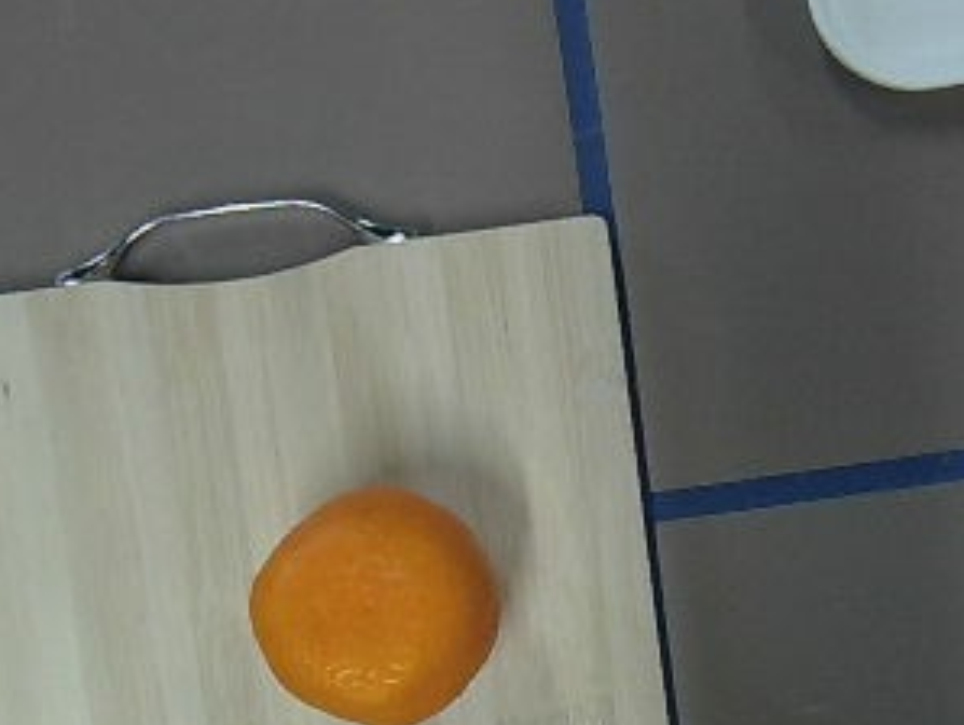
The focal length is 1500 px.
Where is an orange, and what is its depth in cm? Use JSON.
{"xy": [373, 603], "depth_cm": 43.0}
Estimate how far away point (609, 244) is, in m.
0.483
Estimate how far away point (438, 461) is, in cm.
48.5
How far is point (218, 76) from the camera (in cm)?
48.0
